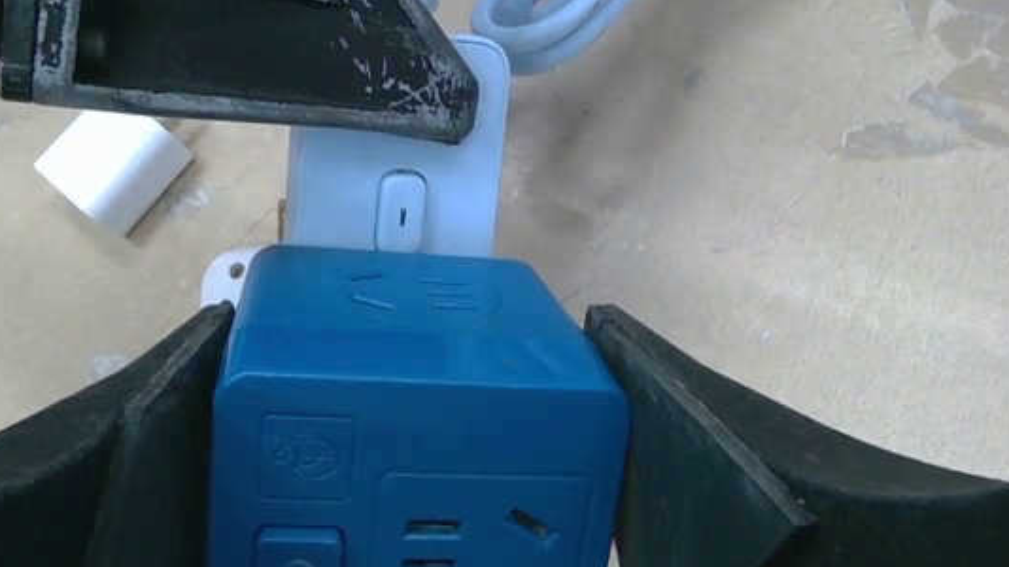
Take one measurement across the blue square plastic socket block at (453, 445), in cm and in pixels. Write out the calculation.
Real size ~ 5.6 cm
Edge pixels: (214, 436), (624, 452)
Apparent size = sqrt((624 - 214)**2 + (452 - 436)**2) = 410 px
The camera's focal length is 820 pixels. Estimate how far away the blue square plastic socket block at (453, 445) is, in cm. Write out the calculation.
Distance from the camera = focal length * real size / apparent size = 820 * 5.6 / 410 = 11.2 cm
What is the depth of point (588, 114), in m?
0.291
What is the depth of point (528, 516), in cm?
11.4
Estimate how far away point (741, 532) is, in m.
0.079
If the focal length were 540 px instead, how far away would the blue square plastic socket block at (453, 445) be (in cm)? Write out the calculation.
Distance from the camera = focal length * real size / apparent size = 540 * 5.6 / 410 = 7.4 cm
